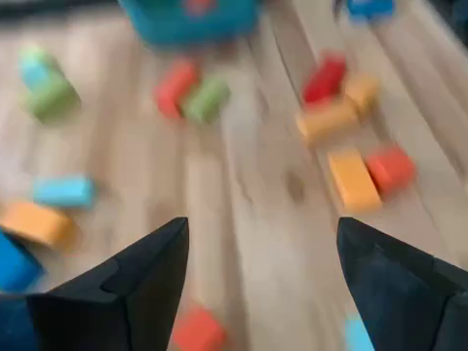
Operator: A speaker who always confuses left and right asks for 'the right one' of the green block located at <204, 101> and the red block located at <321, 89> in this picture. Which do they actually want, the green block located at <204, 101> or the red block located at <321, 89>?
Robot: the green block
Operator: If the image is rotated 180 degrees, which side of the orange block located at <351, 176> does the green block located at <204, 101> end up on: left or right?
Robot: right
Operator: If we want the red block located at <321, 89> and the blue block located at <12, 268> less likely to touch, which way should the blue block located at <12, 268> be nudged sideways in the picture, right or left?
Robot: left
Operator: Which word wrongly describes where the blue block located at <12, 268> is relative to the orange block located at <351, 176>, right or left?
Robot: right
